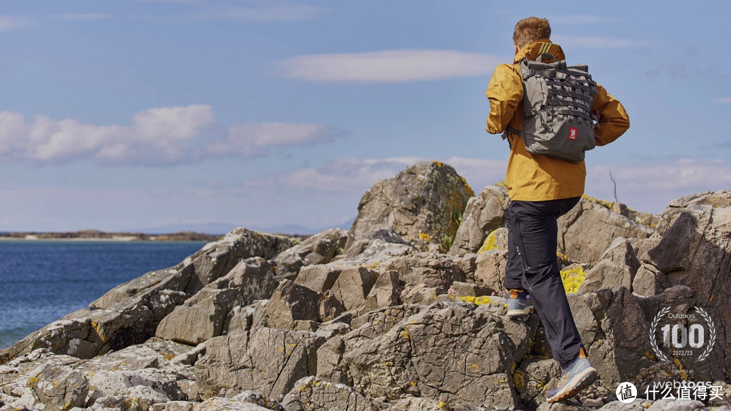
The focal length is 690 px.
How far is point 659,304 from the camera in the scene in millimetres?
8258

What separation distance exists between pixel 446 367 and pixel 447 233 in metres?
7.78

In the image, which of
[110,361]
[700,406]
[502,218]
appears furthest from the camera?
[502,218]

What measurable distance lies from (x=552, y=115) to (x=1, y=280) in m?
82.0

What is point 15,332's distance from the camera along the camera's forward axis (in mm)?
34312

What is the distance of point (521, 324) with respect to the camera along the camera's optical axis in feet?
25.4

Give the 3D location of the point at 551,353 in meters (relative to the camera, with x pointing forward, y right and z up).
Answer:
(7.88, 2.13, -1.70)

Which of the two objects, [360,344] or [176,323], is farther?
[176,323]

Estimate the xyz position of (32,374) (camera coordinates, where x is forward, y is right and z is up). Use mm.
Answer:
(8492, -4117, -2094)

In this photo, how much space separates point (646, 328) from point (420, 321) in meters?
2.63

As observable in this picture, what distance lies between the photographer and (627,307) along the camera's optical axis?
792 centimetres

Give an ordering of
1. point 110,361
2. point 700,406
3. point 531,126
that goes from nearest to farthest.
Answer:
1. point 700,406
2. point 531,126
3. point 110,361

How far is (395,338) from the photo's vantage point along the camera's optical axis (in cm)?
766

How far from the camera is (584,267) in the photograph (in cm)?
1027

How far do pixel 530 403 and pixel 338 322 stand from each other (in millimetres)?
2859

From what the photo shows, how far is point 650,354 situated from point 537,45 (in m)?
3.75

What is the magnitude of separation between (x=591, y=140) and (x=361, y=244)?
621cm

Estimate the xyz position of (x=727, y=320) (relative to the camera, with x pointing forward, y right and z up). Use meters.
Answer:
(8.44, 4.46, -1.41)

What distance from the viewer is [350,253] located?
12.6 metres

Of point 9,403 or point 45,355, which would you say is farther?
point 45,355

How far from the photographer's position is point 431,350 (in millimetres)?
7594

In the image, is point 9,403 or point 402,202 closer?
point 9,403

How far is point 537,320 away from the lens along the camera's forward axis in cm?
796
